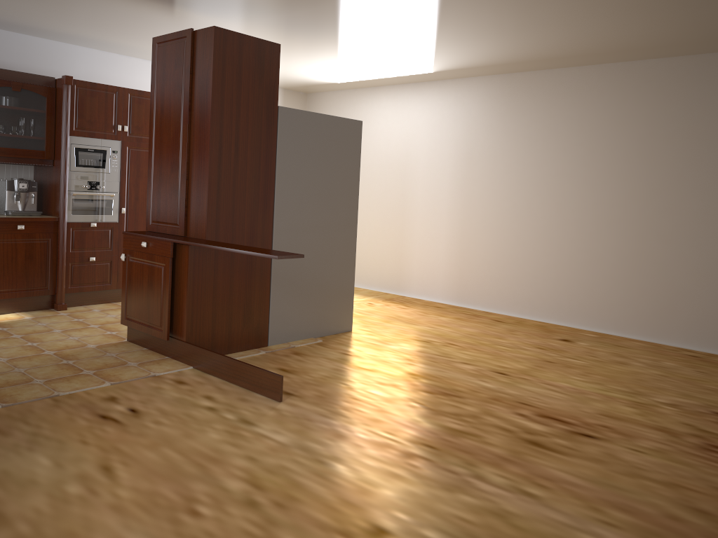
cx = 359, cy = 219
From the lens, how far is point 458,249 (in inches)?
264

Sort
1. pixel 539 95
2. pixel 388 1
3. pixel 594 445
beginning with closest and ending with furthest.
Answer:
pixel 594 445 → pixel 388 1 → pixel 539 95

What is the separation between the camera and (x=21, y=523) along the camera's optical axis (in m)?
2.08

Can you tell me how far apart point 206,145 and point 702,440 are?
330 centimetres

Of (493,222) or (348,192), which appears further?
(493,222)

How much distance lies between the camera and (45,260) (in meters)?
5.35

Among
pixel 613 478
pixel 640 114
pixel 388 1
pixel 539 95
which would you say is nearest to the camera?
pixel 613 478

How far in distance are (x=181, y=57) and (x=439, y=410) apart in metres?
2.83

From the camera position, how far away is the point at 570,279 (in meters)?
5.88

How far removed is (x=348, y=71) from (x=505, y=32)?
2.24 m

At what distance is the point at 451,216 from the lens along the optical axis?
677 centimetres

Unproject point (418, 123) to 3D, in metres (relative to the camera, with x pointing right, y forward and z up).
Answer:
(0.68, 7.06, 1.09)

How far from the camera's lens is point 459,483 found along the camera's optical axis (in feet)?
8.29

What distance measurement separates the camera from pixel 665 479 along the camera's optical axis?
2662mm

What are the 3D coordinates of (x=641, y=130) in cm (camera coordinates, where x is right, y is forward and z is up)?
(248, 545, 78)

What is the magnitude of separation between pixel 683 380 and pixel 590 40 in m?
2.62

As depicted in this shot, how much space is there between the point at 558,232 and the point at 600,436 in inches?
121

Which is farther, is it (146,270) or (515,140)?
(515,140)

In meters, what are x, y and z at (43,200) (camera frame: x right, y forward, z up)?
(-2.86, 5.62, 0.17)

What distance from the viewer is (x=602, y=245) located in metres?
5.67

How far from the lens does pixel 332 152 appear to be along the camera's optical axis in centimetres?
489

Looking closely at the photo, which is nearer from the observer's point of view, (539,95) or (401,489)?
(401,489)

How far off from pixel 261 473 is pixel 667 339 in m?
4.12
